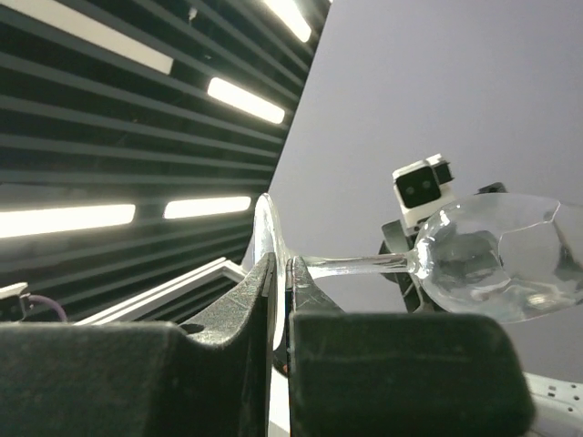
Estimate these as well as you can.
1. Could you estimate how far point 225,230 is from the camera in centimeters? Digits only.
328.6
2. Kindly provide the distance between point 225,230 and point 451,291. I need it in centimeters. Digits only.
320.2
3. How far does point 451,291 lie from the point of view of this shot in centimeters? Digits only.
17.3
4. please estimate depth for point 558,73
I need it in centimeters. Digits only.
67.3
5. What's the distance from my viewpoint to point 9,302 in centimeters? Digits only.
51.9
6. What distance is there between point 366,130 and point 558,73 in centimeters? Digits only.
37.9
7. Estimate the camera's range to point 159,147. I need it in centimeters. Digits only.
213.0
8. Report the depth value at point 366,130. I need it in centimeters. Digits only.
82.8
